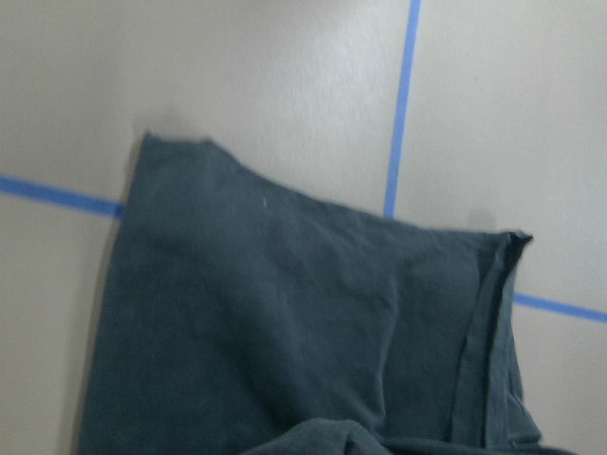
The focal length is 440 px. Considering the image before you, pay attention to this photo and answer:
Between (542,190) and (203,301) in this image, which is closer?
(203,301)

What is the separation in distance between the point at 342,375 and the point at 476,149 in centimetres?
23.1

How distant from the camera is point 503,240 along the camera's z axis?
1.236 feet

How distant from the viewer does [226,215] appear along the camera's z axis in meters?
0.282

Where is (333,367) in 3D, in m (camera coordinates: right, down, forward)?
(0.021, 0.097, 0.311)

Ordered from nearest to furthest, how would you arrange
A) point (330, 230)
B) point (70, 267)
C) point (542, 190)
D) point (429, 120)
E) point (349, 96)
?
1. point (70, 267)
2. point (330, 230)
3. point (349, 96)
4. point (429, 120)
5. point (542, 190)

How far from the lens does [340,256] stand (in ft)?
1.045

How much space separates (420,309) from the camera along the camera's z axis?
1.127 ft

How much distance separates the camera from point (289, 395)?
0.961 ft

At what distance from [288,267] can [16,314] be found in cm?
16.2

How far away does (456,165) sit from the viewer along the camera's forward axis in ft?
1.255

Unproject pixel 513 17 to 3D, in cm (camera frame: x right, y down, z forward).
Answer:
(20.3, -20.6, 42.5)

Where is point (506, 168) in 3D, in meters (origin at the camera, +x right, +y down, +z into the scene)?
(0.187, -0.057, 0.405)

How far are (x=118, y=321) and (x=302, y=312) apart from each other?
117mm

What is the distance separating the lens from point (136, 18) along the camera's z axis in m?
0.287

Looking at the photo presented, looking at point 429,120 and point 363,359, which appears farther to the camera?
point 429,120

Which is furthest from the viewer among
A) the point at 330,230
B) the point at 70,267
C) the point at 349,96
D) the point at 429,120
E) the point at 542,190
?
the point at 542,190

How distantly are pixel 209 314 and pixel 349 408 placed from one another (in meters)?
0.122

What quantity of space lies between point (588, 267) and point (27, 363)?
48.0 centimetres

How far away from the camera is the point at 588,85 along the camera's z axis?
0.461 meters

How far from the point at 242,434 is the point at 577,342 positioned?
0.333m

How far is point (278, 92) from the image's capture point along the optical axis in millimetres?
322

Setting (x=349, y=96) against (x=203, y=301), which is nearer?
(x=203, y=301)
